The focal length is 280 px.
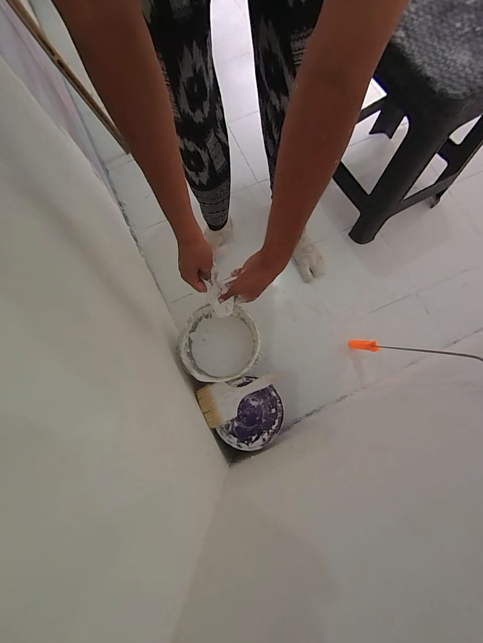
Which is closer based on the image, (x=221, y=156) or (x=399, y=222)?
(x=221, y=156)

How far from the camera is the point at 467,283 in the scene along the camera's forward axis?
3.154 feet

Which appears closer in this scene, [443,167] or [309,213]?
[309,213]

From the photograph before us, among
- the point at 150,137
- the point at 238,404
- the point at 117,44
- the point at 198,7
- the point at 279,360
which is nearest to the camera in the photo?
the point at 117,44

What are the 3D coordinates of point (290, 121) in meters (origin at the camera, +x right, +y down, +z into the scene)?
(0.060, -0.247, 0.349)

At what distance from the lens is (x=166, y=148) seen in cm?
39.5

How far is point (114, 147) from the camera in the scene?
1.099 m

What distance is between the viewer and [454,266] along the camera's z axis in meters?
0.999

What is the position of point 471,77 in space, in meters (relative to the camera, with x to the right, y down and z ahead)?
(0.456, -0.486, 0.562)

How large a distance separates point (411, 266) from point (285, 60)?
76.6 cm

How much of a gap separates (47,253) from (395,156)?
0.792 meters

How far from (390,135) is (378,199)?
1.546ft

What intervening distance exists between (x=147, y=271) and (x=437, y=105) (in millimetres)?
878

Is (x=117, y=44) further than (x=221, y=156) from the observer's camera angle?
No

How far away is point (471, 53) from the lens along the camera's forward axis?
57.7 cm

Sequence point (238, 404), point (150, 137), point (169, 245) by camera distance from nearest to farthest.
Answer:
point (150, 137), point (238, 404), point (169, 245)

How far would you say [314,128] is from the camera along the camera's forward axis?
1.069 ft

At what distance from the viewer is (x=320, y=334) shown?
933mm

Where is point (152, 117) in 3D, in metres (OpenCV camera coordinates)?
(-0.116, -0.267, 0.370)

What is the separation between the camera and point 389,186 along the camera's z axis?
0.773 m

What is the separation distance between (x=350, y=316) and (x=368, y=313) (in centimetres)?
6.2

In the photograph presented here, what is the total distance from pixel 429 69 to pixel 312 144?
19.22 inches

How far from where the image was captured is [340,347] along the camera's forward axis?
923 mm
